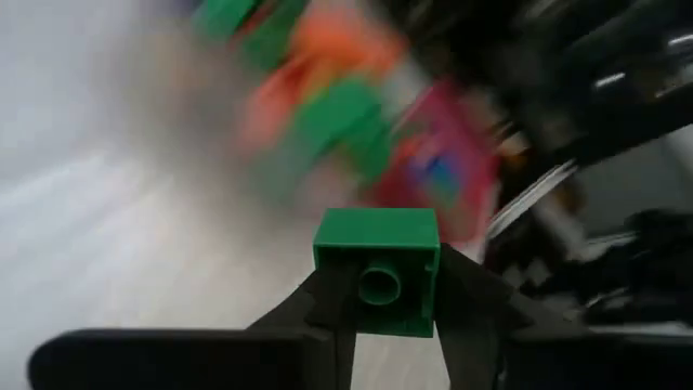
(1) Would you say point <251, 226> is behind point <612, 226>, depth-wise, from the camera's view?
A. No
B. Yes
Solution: A
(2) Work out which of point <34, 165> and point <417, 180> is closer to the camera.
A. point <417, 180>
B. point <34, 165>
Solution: B
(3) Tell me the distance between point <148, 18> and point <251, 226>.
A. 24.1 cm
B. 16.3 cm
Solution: B
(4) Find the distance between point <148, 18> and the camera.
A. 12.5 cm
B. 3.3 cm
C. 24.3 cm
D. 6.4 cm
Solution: C
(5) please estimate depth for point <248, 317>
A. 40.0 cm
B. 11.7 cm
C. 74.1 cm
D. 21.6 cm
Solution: D
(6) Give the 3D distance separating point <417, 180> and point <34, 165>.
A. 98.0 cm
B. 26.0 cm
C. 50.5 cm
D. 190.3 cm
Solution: B
